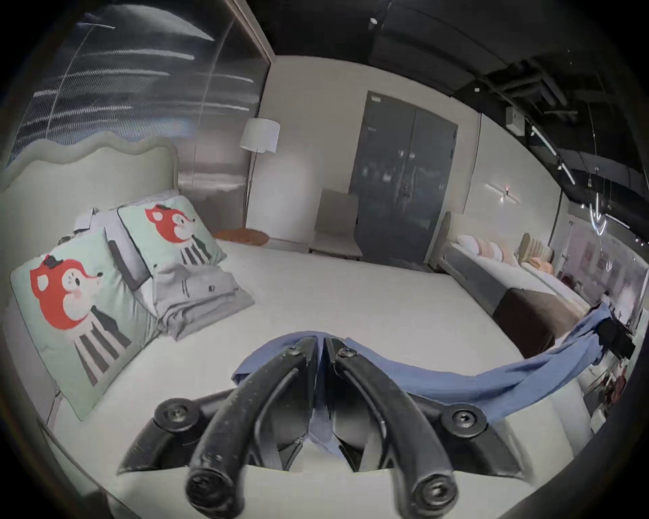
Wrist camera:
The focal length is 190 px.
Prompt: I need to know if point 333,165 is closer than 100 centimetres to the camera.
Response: no

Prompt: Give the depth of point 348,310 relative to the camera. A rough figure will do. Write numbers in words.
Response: seventy centimetres

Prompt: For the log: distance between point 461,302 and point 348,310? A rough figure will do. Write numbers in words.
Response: sixty-nine centimetres

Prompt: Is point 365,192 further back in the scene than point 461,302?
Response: yes

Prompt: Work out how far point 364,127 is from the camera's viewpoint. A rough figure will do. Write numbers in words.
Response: two hundred ten centimetres

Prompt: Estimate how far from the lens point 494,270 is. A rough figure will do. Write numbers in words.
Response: one hundred sixty-two centimetres

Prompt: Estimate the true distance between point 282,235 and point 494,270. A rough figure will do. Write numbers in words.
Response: two hundred seventy-five centimetres

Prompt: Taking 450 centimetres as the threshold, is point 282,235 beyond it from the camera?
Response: no

